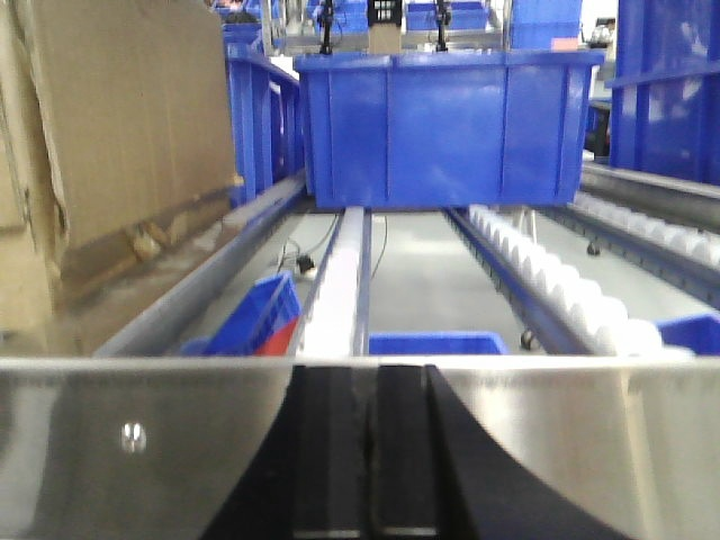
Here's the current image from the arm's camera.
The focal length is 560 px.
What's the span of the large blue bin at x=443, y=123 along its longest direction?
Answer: approximately 339mm
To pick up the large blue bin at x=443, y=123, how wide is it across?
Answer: approximately 177mm
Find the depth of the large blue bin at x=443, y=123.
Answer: approximately 661mm
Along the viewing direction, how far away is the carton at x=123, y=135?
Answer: approximately 318mm
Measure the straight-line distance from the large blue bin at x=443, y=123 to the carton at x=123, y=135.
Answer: approximately 425mm
